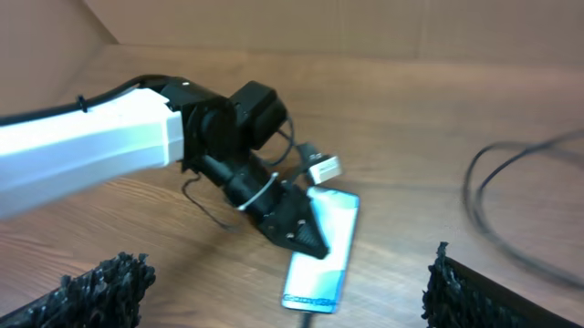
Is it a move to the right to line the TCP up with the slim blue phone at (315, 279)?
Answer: yes
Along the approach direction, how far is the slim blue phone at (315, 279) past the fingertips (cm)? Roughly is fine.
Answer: about 21 cm
